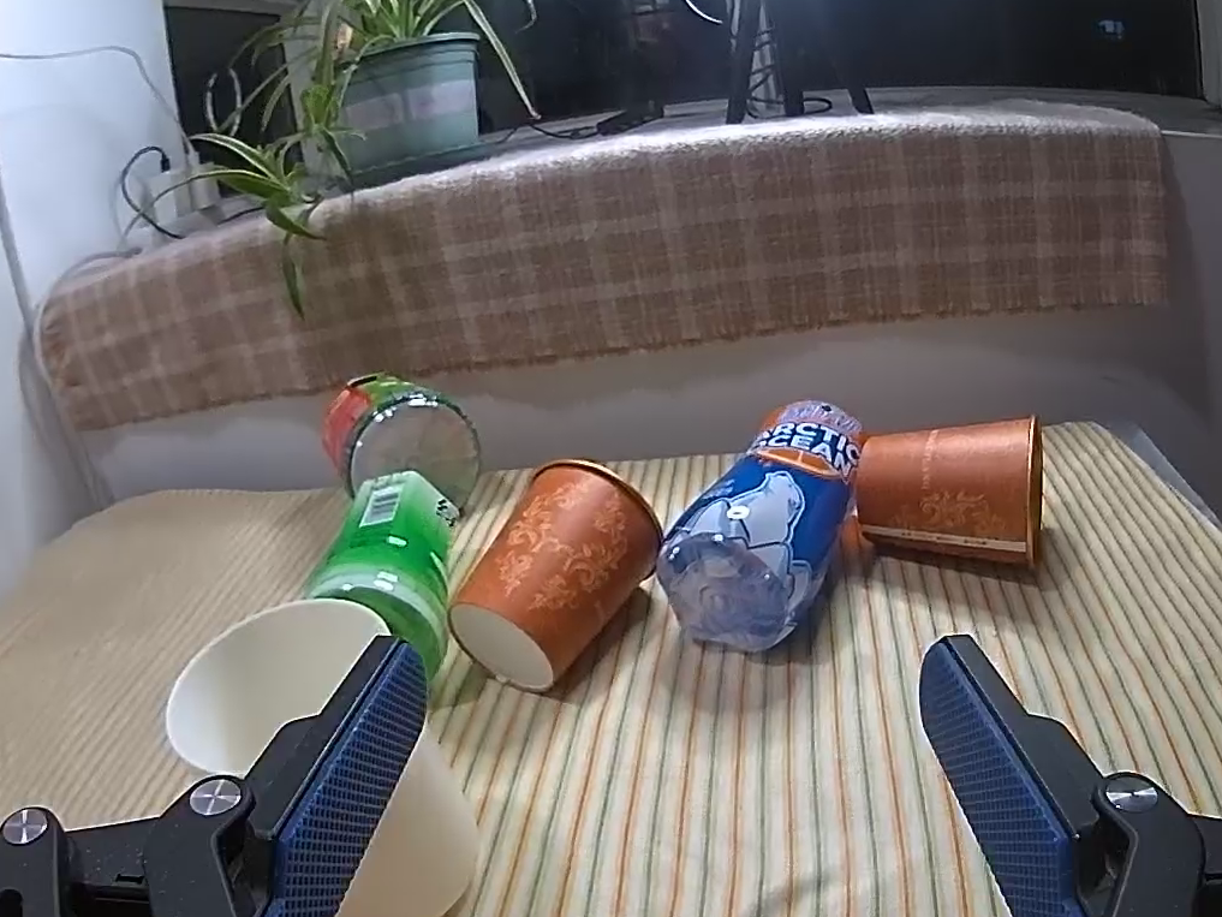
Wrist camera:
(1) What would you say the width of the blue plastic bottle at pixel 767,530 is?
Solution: Maybe 6.0 cm.
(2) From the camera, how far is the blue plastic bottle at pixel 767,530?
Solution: That's 28.3 cm.
